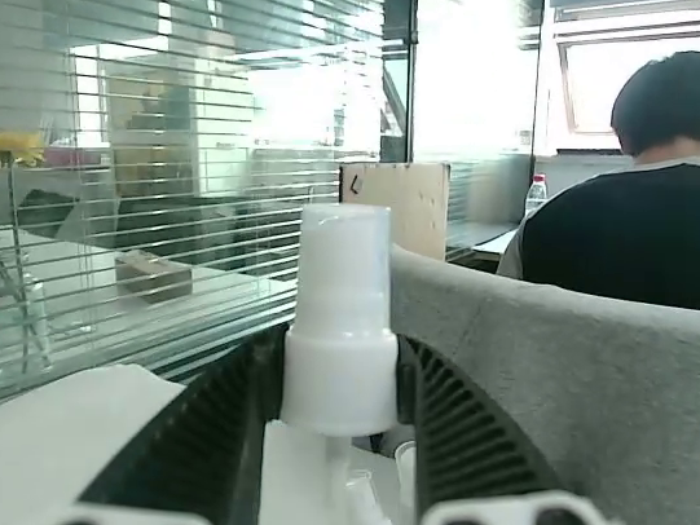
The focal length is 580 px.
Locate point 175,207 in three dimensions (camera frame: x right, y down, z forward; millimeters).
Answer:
(-275, -87, 926)

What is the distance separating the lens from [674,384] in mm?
432

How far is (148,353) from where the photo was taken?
3.003 feet

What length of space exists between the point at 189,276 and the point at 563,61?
1871 mm

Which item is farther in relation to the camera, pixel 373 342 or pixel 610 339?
pixel 610 339

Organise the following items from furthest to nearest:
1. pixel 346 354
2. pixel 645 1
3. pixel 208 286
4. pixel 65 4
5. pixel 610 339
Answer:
pixel 645 1 > pixel 208 286 > pixel 65 4 > pixel 610 339 > pixel 346 354

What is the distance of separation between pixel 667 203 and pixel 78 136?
2.439 feet

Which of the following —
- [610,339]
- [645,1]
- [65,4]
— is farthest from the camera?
[645,1]

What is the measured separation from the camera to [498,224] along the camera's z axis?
200.0cm

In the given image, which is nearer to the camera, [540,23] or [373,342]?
[373,342]

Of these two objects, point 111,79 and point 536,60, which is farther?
point 536,60

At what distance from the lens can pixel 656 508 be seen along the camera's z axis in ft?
1.512

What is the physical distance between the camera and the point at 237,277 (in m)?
1.058

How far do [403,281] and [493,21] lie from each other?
4.816 ft

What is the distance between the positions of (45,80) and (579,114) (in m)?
2.026

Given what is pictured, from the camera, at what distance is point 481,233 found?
189.0 cm

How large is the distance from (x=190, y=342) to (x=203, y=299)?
0.075 metres

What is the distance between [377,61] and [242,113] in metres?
0.430

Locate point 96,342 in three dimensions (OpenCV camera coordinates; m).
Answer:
(-0.361, 0.113, 0.848)

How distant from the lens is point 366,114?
4.245ft

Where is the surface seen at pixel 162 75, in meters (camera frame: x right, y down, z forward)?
(-0.273, -0.272, 0.854)

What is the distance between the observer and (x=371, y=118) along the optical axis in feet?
4.312

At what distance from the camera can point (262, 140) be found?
1058 millimetres
